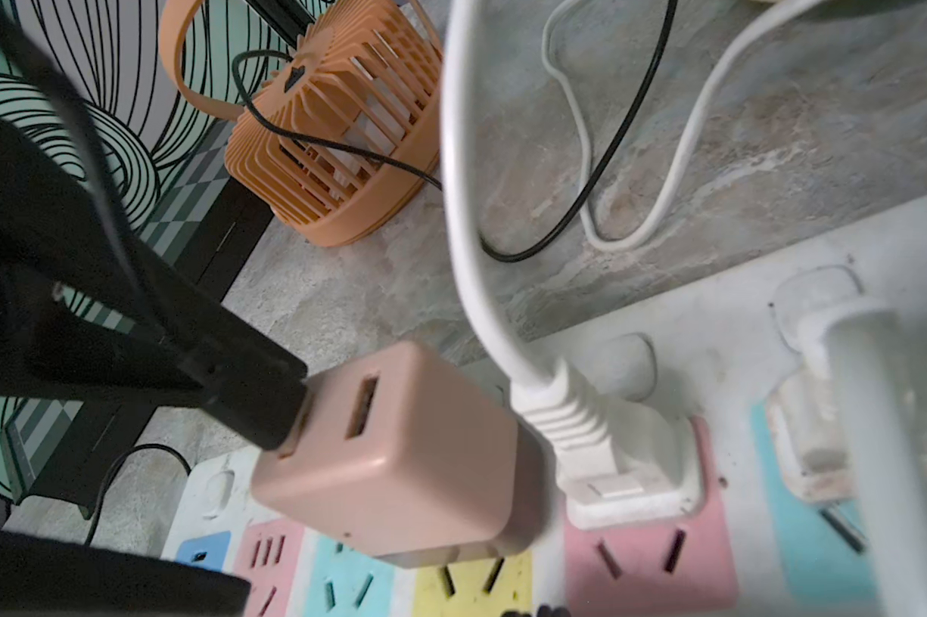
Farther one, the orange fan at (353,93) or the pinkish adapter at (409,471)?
the orange fan
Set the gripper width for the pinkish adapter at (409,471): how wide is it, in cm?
6.0 cm
